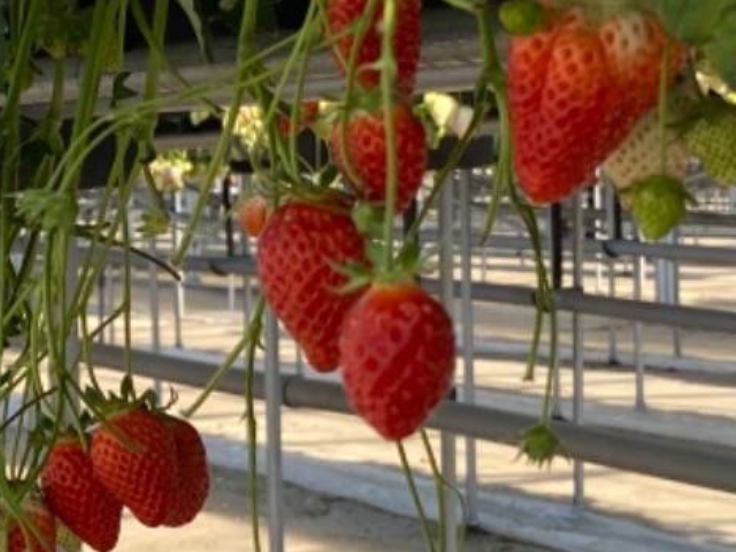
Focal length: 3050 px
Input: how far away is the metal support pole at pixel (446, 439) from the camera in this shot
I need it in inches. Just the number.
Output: 170
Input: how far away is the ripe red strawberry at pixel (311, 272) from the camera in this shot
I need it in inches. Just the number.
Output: 29
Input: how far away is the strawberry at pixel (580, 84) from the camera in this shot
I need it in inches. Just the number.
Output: 28
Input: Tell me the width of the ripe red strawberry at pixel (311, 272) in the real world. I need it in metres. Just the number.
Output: 0.03
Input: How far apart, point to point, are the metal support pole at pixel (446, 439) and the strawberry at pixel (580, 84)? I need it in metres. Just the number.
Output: 3.65
